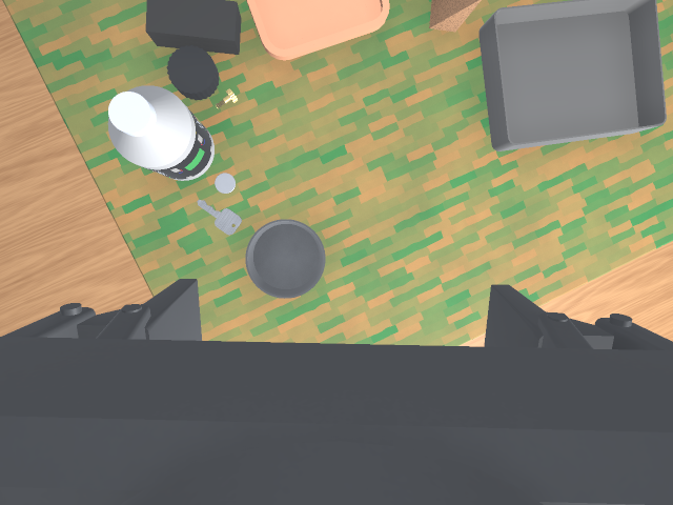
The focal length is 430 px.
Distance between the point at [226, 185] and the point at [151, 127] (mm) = 142 mm
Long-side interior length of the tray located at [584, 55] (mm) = 180 mm
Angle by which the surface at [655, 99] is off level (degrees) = 90 deg
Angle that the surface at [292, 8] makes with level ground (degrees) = 0 deg
